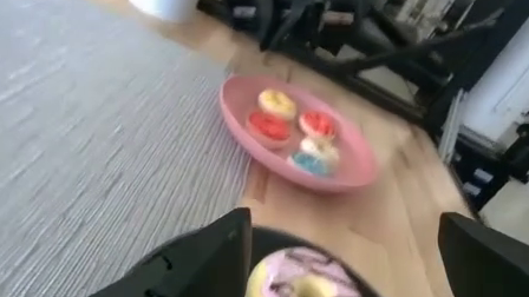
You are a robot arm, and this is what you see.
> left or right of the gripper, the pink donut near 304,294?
left
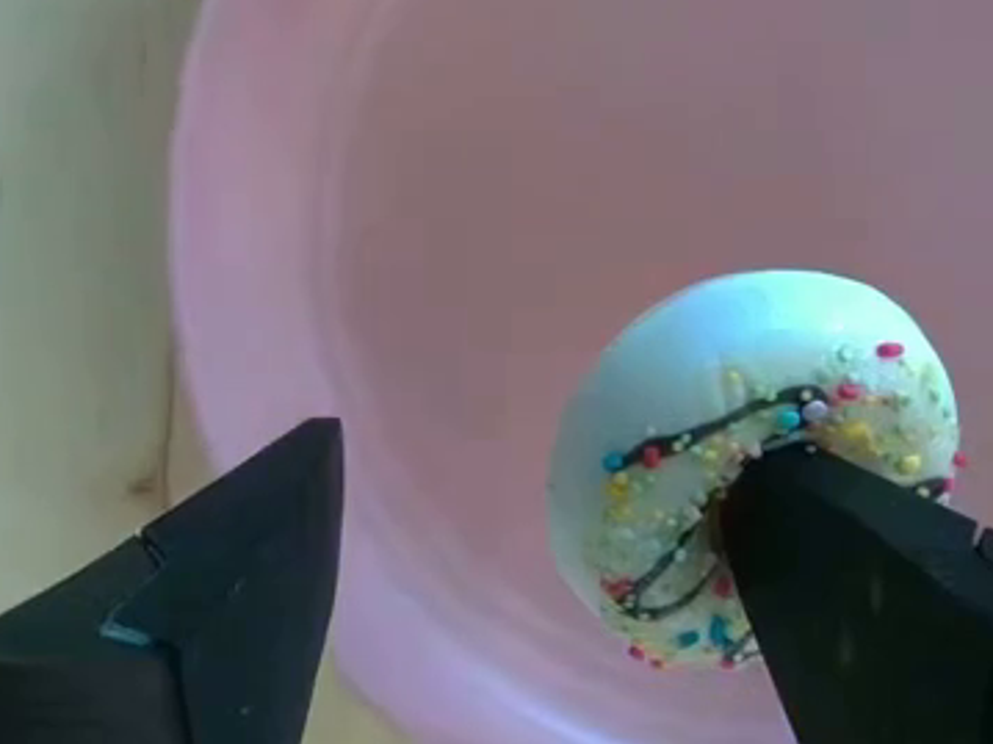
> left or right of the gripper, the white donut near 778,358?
right
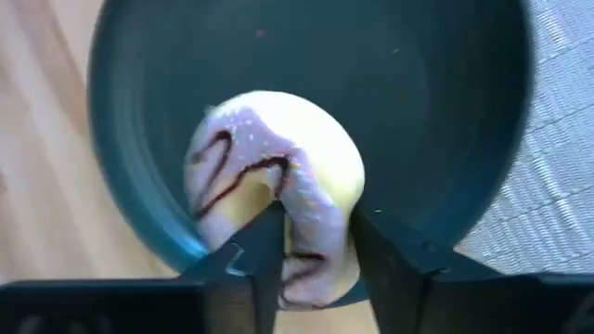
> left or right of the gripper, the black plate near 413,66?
right
